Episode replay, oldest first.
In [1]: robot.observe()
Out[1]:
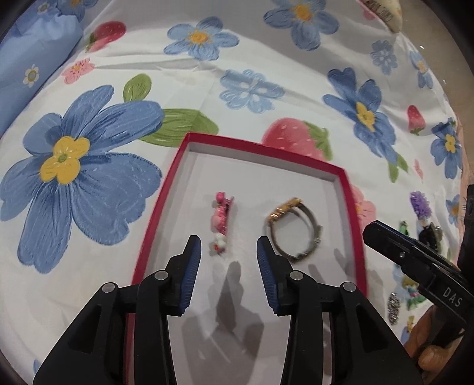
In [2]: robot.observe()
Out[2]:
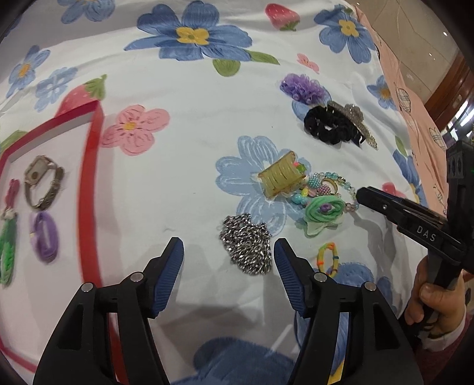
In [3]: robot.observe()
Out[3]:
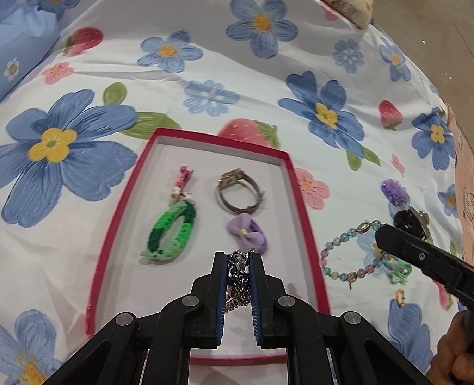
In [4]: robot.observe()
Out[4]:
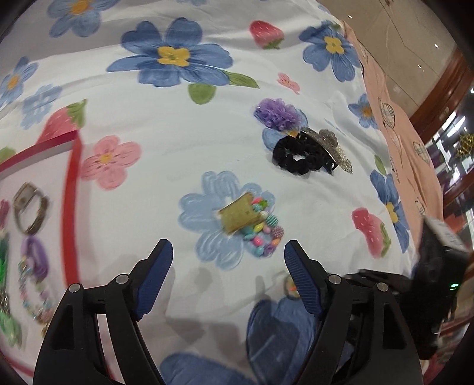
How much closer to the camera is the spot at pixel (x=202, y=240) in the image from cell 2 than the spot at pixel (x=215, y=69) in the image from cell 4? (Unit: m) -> 0.198
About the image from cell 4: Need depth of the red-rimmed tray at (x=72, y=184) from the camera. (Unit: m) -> 0.146
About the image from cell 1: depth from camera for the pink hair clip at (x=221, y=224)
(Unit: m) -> 0.162
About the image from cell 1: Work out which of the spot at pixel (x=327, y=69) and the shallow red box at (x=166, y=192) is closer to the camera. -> shallow red box at (x=166, y=192)
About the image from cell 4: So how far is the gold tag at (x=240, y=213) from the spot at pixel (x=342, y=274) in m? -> 0.151
